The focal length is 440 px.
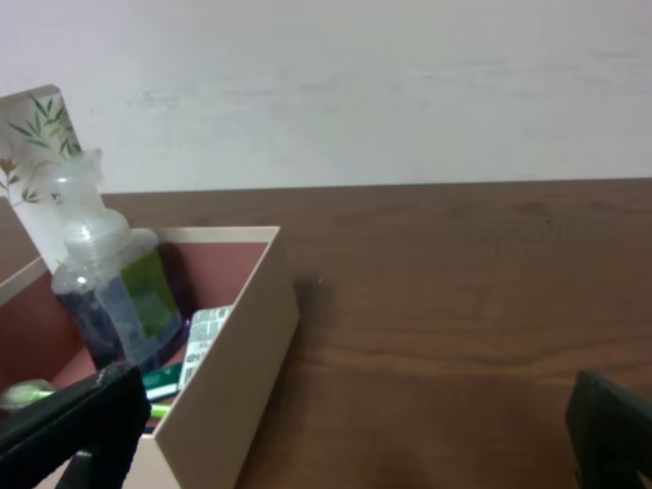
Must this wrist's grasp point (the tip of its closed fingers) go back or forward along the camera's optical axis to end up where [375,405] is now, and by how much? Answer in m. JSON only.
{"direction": "forward", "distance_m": 0.205}

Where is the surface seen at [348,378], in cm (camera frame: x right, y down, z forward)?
(1.7, 9.8, 32.4)

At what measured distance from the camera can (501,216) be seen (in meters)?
0.499

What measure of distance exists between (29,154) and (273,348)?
0.213 m

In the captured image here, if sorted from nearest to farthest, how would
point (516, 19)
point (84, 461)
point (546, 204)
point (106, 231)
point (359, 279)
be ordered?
point (84, 461), point (106, 231), point (359, 279), point (516, 19), point (546, 204)

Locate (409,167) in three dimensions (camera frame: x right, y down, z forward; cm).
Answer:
(11.4, -10.4, 59.2)

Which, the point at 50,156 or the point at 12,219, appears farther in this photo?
the point at 12,219

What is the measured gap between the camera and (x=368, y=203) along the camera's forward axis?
1.880ft

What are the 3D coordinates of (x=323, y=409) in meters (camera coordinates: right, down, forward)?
(-0.001, 0.113, 0.303)

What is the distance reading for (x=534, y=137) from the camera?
21.06 inches

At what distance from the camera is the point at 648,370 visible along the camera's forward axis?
289mm

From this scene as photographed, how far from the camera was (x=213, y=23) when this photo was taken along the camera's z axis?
0.553 metres

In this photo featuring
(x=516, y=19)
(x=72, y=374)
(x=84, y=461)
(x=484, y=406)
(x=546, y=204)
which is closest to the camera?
(x=84, y=461)

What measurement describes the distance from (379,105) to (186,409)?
447 mm

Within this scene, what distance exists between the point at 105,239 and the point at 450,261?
0.993ft

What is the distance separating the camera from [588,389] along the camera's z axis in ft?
0.273

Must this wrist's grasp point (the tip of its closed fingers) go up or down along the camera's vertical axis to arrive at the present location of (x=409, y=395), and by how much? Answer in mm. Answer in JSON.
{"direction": "down", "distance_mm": 70}

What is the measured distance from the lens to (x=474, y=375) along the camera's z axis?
1.012ft

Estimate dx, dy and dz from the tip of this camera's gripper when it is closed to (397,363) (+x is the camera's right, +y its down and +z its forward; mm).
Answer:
(49, 55, 235)

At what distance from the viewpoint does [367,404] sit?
302mm

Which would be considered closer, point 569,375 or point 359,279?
point 569,375

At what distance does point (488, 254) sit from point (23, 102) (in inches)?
15.90

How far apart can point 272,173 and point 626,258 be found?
0.451 metres

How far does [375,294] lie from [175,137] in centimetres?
41.1

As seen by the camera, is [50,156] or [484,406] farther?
[50,156]

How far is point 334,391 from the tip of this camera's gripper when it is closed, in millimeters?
232

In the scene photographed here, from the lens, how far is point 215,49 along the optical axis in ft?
1.869
